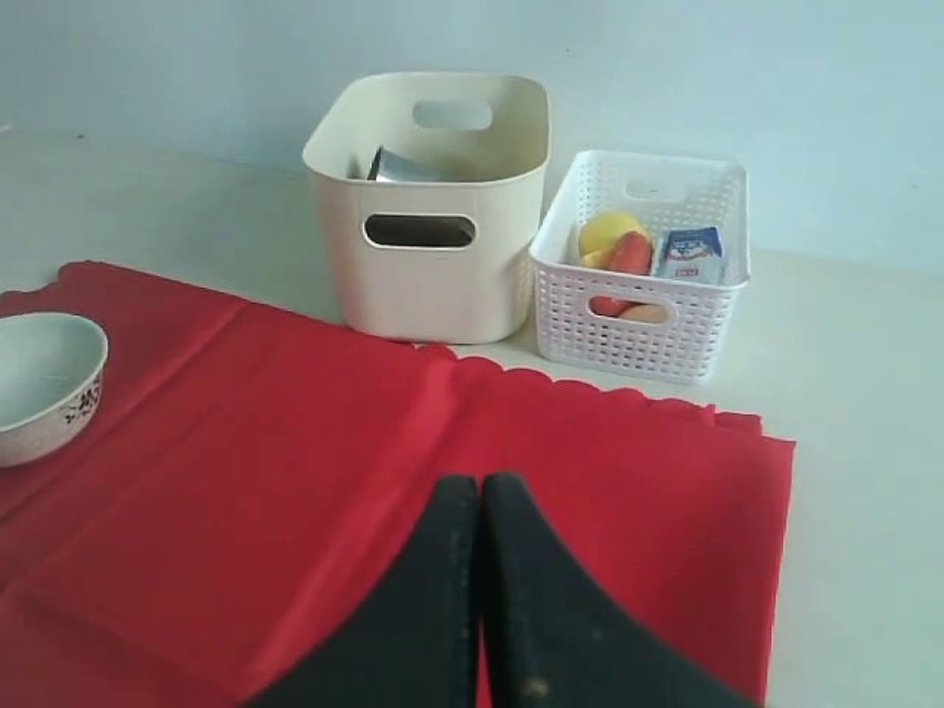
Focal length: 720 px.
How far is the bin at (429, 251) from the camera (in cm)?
50.7
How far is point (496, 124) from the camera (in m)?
0.700
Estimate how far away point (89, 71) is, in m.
0.911
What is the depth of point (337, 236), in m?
0.521
